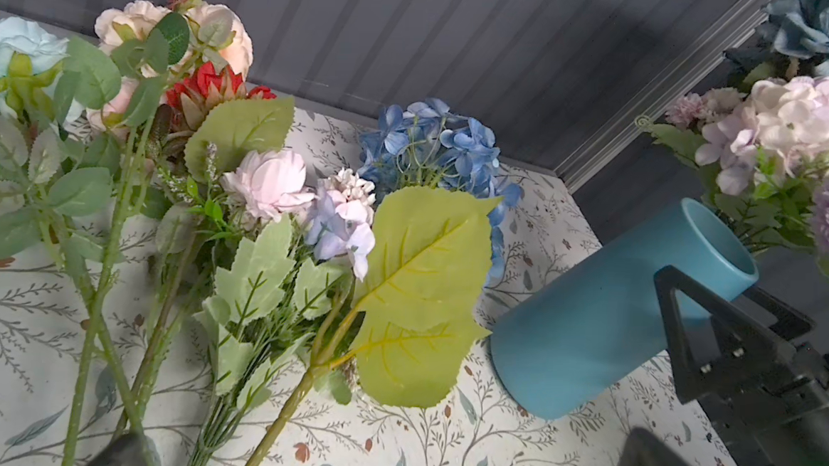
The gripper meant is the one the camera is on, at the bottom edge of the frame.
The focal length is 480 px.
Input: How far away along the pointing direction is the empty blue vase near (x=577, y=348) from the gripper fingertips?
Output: Estimated 23.4 centimetres.
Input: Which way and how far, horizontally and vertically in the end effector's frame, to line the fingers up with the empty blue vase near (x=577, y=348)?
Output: Move the gripper 16.6 centimetres to the right and 20.4 centimetres down.
